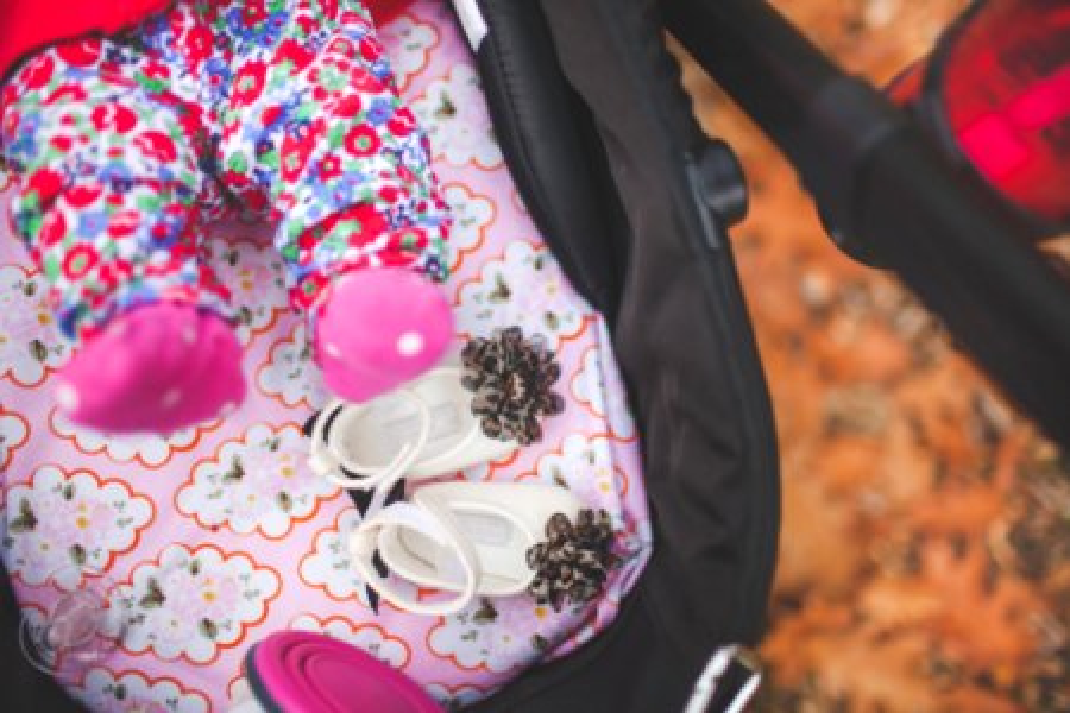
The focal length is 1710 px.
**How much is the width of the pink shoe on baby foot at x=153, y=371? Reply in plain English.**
That'd be about 2.0 inches.

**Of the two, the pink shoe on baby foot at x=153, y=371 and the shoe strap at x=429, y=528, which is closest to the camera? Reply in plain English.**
That's the pink shoe on baby foot.

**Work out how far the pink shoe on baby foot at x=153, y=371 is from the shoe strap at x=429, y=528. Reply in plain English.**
My estimate is 6.7 inches.

